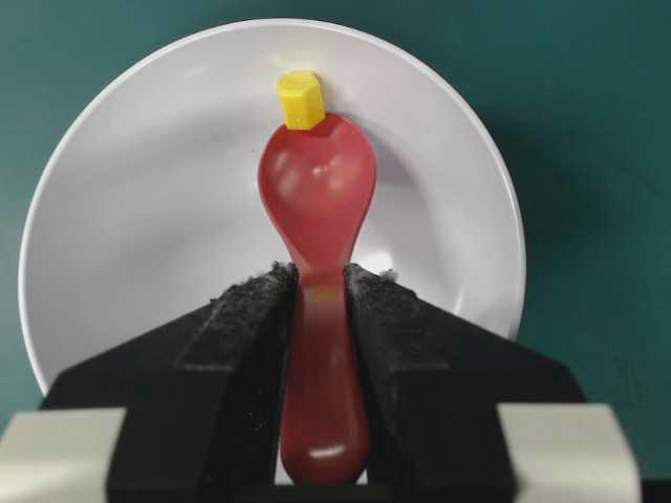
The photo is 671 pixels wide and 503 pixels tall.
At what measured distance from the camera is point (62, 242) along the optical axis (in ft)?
0.74

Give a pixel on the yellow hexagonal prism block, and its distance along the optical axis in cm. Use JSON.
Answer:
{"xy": [301, 100], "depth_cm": 20.1}

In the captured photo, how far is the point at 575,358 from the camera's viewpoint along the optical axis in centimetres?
24.9

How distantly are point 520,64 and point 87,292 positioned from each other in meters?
0.19

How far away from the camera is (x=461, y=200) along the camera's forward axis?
0.708 ft

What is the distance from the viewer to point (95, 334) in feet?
0.76

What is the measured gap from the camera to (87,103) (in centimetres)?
30.4

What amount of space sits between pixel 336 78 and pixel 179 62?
5.0cm

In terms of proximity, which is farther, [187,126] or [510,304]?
[187,126]

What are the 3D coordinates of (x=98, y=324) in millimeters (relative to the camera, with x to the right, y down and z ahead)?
(-80, 22, 233)

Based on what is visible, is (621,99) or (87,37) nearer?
(621,99)

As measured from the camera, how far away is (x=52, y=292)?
0.22 metres

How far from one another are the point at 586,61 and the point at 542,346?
0.375 ft

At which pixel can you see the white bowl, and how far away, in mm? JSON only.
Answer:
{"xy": [137, 210], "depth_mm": 245}

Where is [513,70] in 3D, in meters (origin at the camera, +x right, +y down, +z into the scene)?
(0.073, -0.076, 0.273)

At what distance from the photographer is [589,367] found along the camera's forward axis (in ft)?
0.81

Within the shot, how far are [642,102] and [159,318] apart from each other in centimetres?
20.1

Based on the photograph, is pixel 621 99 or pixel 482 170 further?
pixel 621 99

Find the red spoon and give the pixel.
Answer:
(316, 200)

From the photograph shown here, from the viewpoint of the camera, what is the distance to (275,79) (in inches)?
9.09
